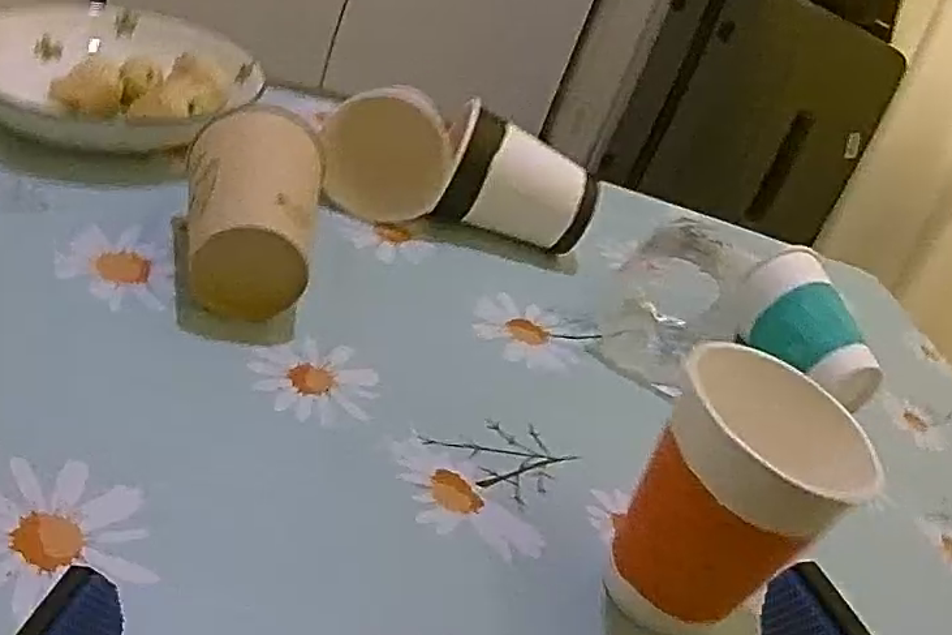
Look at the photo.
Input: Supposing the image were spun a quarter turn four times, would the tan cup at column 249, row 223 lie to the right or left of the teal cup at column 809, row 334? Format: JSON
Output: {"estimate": "left"}
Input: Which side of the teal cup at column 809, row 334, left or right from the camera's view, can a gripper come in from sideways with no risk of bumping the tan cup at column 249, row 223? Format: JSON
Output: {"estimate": "right"}
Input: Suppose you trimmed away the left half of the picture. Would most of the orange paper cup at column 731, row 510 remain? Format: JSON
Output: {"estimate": "yes"}
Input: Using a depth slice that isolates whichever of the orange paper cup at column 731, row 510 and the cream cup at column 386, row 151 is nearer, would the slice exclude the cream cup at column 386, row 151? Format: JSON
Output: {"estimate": "yes"}
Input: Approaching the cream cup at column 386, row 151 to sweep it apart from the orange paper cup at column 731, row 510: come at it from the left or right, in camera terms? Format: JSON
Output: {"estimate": "right"}
